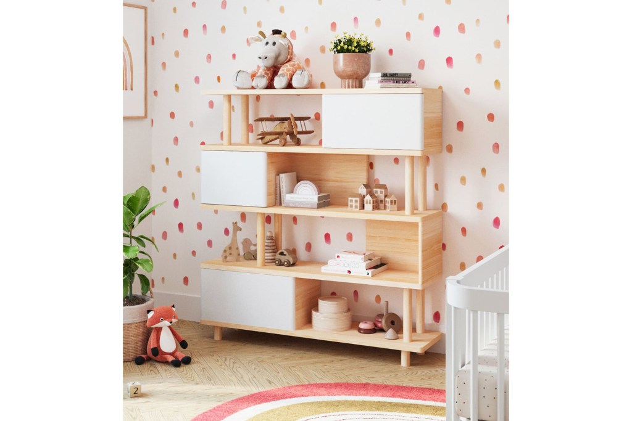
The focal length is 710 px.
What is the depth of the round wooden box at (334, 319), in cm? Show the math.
Endpoints: (311, 320), (351, 321)
Real size ≈ 21.5 cm
Size in pixels = √((351 − 311)² + (321 − 320)²) = 40 px
Distance from the camera = focal length × real size / size in pixels = 710 × 21.5 / 40 = 381.6 cm
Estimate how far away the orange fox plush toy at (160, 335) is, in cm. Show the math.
Endpoints: (173, 304), (173, 366)
Real size ≈ 32.0 cm
Size in pixels = 366 − 304 = 62 px
Distance from the camera = focal length × real size / size in pixels = 710 × 32.0 / 62 = 366.5 cm
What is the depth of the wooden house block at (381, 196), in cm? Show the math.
Endpoints: (380, 184), (380, 209)
Real size ≈ 13.5 cm
Size in pixels = 209 − 184 = 25 px
Distance from the camera = focal length × real size / size in pixels = 710 × 13.5 / 25 = 383.4 cm
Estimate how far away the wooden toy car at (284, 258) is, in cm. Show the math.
Endpoints: (275, 258), (297, 258)
Real size ≈ 12.4 cm
Size in pixels = 297 − 275 = 22 px
Distance from the camera = focal length × real size / size in pixels = 710 × 12.4 / 22 = 400.2 cm
